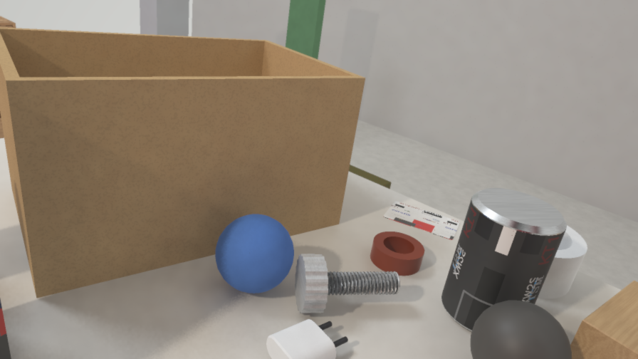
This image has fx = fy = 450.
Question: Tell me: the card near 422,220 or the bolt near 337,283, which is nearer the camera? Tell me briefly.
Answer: The bolt is in front.

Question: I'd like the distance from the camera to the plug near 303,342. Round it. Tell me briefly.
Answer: That's 32 cm.

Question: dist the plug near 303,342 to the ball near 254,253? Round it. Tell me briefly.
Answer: About 8 cm.

